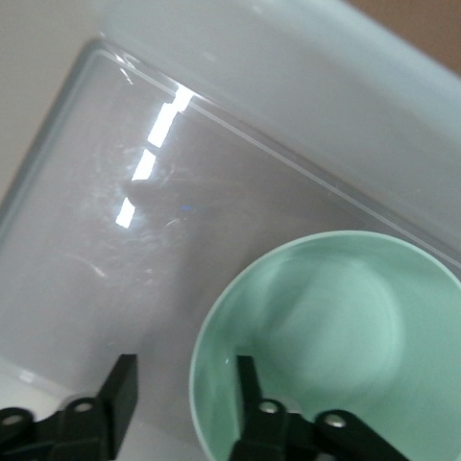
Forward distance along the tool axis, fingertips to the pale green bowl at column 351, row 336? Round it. Looks like 0.02 m.
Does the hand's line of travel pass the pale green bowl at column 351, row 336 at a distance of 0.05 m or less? no
